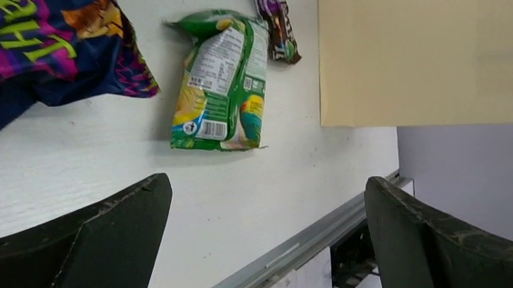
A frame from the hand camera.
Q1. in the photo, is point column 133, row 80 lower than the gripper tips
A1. No.

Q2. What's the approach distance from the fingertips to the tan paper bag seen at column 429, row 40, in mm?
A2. 289

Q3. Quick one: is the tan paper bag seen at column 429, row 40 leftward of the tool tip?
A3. No.

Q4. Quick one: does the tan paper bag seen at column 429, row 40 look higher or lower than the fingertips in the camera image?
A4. Higher.

